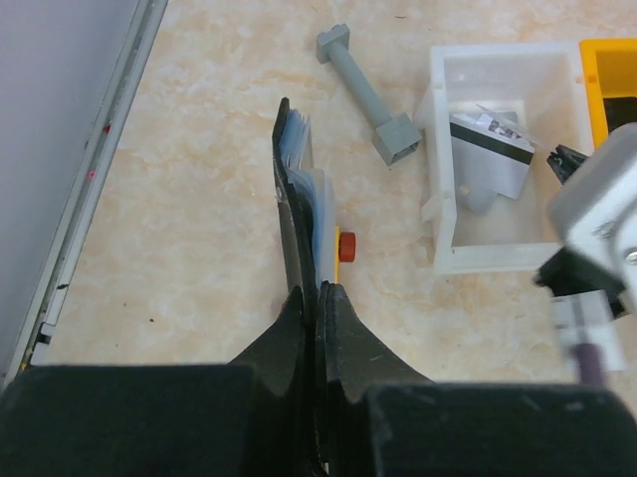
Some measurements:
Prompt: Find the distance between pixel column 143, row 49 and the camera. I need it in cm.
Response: 43.8cm.

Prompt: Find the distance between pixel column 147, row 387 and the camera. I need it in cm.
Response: 3.4cm.

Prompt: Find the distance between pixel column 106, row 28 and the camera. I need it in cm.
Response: 43.1cm.

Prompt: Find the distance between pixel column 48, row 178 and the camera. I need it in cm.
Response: 41.0cm.

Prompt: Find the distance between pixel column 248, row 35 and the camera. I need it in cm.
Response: 43.5cm.

